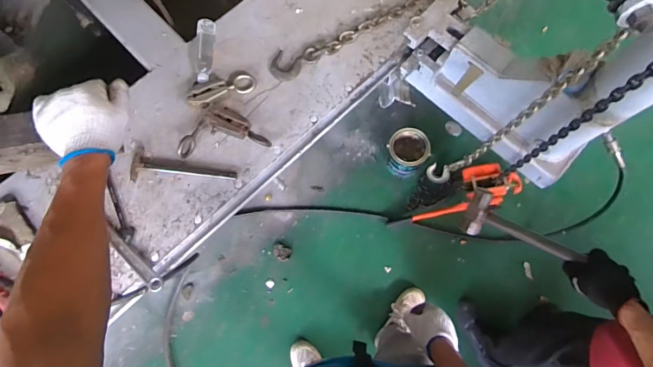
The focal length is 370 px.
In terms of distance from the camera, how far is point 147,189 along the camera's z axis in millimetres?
1074

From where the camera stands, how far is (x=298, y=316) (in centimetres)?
150.1

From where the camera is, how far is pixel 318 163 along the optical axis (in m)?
1.661

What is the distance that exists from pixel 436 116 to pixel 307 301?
0.952m

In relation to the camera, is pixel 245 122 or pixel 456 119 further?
pixel 456 119

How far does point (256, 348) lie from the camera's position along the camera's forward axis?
1.491m

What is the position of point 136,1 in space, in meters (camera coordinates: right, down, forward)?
(-0.642, -0.619, 1.250)

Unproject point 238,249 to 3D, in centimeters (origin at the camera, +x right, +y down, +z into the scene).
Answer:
(-37.8, 28.2, 158.1)

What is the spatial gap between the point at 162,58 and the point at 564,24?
1.967m

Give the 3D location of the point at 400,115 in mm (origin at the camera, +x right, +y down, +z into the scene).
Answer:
(347, -321, 1728)

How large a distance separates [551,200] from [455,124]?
0.546m

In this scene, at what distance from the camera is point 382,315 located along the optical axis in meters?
1.505

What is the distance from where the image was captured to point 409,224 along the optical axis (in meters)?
1.564

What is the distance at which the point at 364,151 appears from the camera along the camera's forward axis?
66.37 inches

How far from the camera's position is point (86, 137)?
48.5cm

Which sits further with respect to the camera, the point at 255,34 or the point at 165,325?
the point at 165,325

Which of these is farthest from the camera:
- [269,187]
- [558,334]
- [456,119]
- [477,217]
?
[269,187]

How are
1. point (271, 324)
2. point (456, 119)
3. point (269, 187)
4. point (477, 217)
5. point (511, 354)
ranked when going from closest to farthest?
point (477, 217), point (511, 354), point (456, 119), point (271, 324), point (269, 187)

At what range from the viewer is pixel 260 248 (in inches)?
62.07

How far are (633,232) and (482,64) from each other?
1.137 m

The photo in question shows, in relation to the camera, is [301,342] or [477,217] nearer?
[477,217]

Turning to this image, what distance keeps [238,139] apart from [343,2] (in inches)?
23.29

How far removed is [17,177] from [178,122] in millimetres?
513
